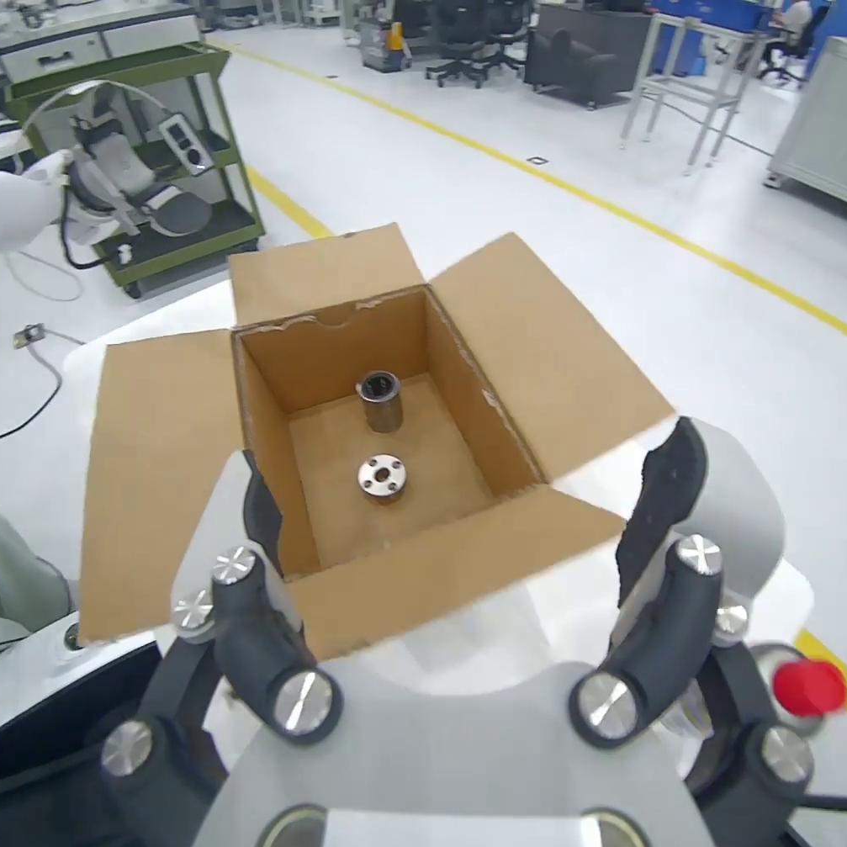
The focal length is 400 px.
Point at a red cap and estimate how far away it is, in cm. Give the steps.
Location: (806, 685)
Opposite edges: (809, 659), (809, 716)
Span in the image = 716 - 659 = 57 px
True span: about 3.3 cm
Distance = focal length * true span / span in the image = 400 * 3.3 / 57 = 23.2 cm
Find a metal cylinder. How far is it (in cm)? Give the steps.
Location: (379, 389)
Opposite edges: (372, 371), (394, 431)
Span in the image = sqrt((394 - 372)^2 + (431 - 371)^2) = 64 px
True span: about 8.3 cm
Distance = focal length * true span / span in the image = 400 * 8.3 / 64 = 51.9 cm
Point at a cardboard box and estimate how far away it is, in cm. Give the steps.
Location: (517, 389)
Opposite edges: (95, 422), (588, 460)
Span in the image = sqrt((588 - 95)^2 + (460 - 422)^2) = 494 px
True span: about 43.2 cm
Distance = focal length * true span / span in the image = 400 * 43.2 / 494 = 35.0 cm
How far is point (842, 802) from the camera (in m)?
0.532
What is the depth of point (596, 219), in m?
2.263
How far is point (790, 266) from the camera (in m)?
2.062
